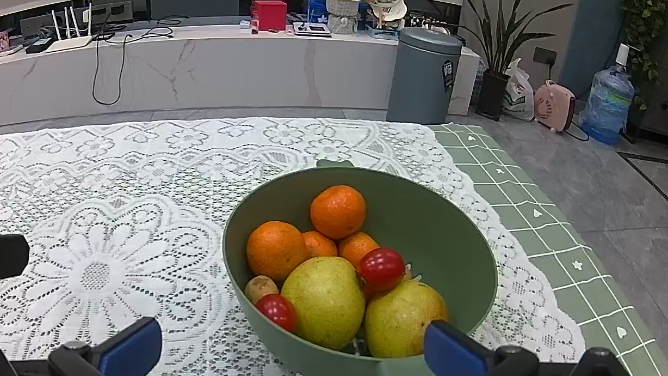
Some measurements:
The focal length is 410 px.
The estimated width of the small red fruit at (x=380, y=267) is 3.1 cm.
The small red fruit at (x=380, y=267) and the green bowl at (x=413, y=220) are 9.2 cm apart.
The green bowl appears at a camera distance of 35.2 cm.
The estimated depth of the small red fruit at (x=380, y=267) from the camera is 28.0 cm.
